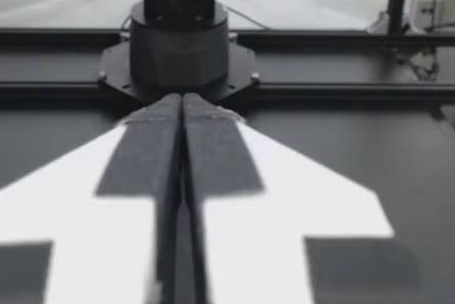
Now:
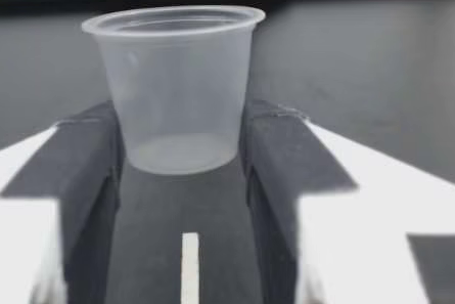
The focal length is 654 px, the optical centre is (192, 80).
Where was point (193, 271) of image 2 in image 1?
out of view
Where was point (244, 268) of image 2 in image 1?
out of view
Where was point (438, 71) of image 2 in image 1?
[367, 184]
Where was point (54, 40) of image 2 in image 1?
[65, 137]
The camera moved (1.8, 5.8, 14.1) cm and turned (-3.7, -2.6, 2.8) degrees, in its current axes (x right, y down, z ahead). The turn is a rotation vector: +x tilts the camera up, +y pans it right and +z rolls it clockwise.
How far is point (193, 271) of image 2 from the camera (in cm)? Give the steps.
Same point in image 1: out of view, so can't triangulate
Depth by eye ≈ 32.7 cm
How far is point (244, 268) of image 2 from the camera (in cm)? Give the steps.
Same point in image 1: out of view, so can't triangulate
Depth by eye ≈ 32.8 cm
